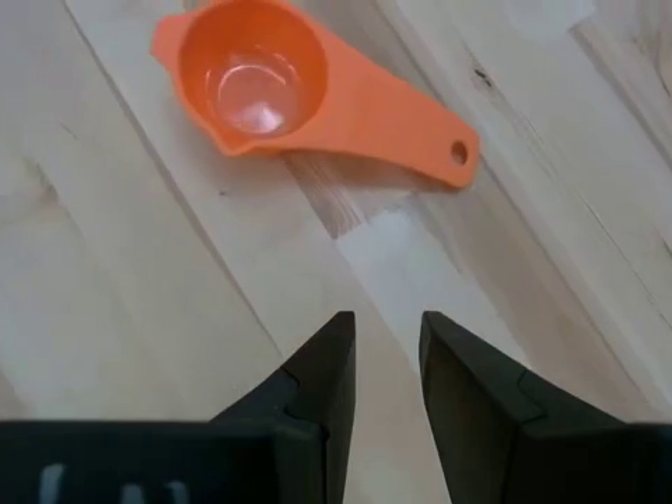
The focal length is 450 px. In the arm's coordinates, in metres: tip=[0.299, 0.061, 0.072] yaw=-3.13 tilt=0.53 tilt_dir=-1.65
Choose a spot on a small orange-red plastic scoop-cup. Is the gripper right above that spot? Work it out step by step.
Small orange-red plastic scoop-cup: pixel (280, 90)
Going straight down, the gripper lands at: (363, 331)
Offset right in the image ≈ -0.037 m
Offset up in the image ≈ 0.102 m
Image right, in the arm's axes = (cos(yaw), sin(yaw)) = (cos(-3.13), sin(-3.13)) = (-1.000, -0.012)
Image up, in the arm's axes = (-sin(yaw), cos(yaw)) = (0.012, -1.000)
Move = offset right × image right + offset up × image up = -0.037 × (-1.000, -0.012) + 0.102 × (0.012, -1.000) = (0.038, -0.102) m
Goal = tip + move = (0.299, 0.061) + (0.038, -0.102) = (0.337, -0.041) m
Distance to move = √(0.038² + (-0.102)²) = 0.109 m
Lined up (within 0.02 m)? 0.109 ≥ 0.02, so no
